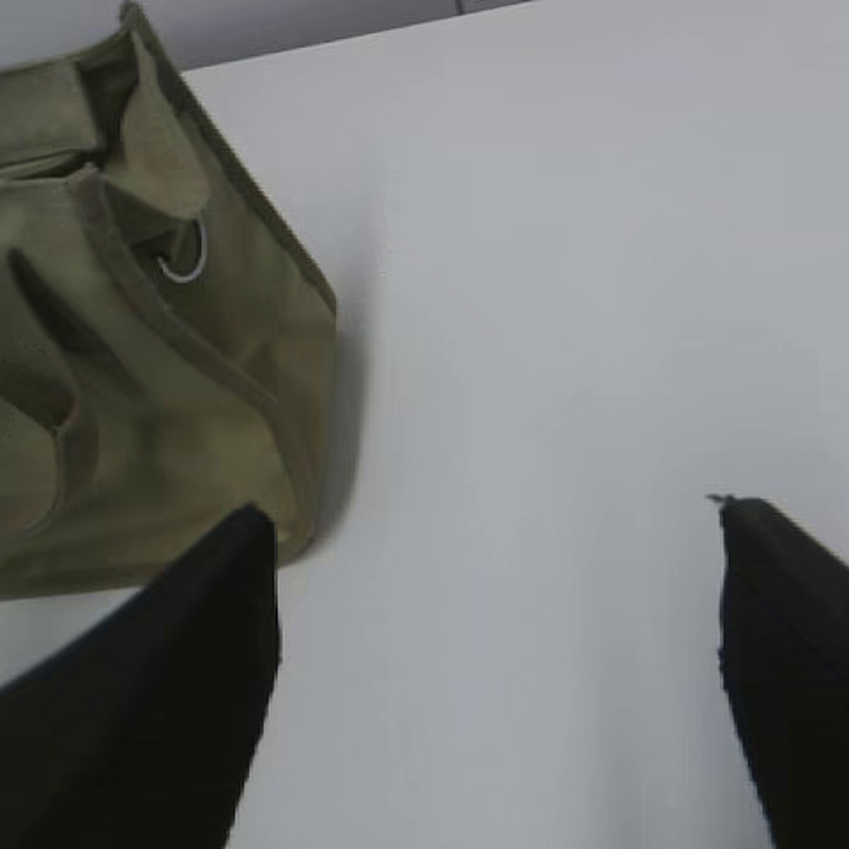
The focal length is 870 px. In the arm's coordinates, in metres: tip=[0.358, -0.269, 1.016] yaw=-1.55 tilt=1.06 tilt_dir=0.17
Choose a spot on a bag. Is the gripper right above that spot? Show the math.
Bag: at (137, 317)
Going straight down, the gripper lands at: (656, 842)
Gap right in the image ≈ -0.150 m
Gap up in the image ≈ 0.150 m
Image right, in the arm's axes = (cos(yaw), sin(yaw)) = (cos(-1.55), sin(-1.55)) = (0.021, -1.000)
Image up, in the arm's axes = (-sin(yaw), cos(yaw)) = (1.000, 0.021)
Move = gap right × image right + gap up × image up = -0.150 × (0.021, -1.000) + 0.150 × (1.000, 0.021) = (0.147, 0.153) m
Goal = tip + move = (0.358, -0.269) + (0.147, 0.153) = (0.505, -0.116) m
Length of the move = √(0.147² + 0.153²) = 0.212 m
Lined up (within 0.02 m)? 0.212 ≥ 0.02, so no
